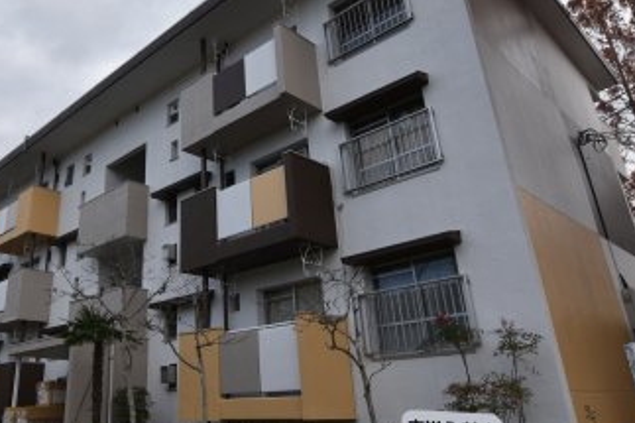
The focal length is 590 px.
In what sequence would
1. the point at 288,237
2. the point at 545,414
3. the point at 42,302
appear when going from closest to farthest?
the point at 545,414 < the point at 288,237 < the point at 42,302

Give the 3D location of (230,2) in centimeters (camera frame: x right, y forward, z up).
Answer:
(-232, 1509, 556)

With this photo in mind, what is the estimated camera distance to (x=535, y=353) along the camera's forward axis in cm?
991

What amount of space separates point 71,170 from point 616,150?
18828mm

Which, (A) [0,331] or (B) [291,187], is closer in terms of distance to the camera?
(B) [291,187]

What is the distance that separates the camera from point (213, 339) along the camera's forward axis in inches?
498

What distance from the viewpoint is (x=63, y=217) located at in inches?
824

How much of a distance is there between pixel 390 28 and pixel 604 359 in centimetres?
751

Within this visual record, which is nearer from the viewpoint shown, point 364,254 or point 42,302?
point 364,254

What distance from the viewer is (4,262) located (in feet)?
78.4

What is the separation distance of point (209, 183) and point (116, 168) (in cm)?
597

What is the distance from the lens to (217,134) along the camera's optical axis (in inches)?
573

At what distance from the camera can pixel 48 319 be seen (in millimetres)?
19758

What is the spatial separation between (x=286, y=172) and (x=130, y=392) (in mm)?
6519

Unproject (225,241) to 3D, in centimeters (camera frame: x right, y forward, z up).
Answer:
(-210, 1300, -64)

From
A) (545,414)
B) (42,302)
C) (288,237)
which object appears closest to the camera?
(545,414)

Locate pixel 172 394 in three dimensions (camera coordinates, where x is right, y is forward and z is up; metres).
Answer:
(-3.70, 14.68, -4.56)

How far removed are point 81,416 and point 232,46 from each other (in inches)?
438

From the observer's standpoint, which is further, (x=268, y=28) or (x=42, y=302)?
(x=42, y=302)

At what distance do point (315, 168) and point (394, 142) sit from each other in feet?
5.54

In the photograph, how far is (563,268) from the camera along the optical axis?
11.5m

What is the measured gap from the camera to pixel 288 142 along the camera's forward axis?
14308 mm

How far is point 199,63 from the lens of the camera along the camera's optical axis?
688 inches
